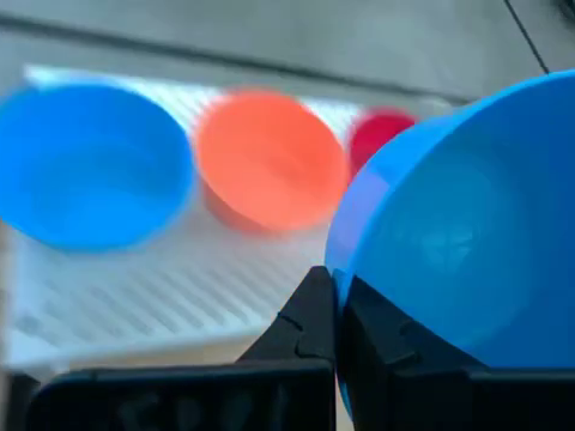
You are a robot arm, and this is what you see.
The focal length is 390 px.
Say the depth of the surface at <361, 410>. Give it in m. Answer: 0.075
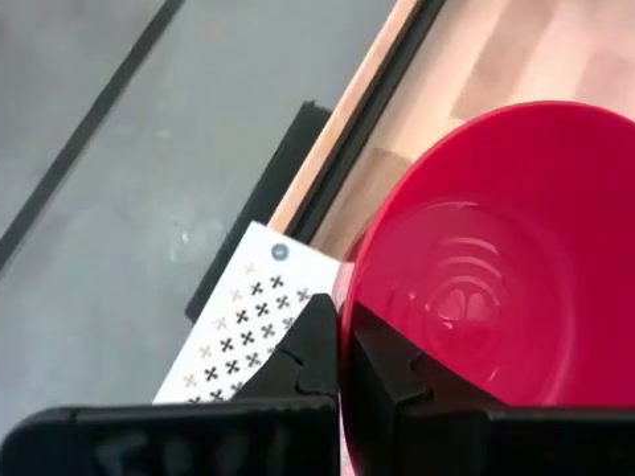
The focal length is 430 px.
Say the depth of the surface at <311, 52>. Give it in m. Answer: 1.425
